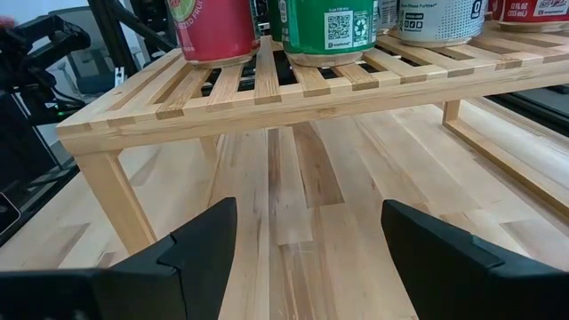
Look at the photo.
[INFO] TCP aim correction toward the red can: Left 66 millimetres, up 73 millimetres.
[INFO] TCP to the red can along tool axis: 136 millimetres.
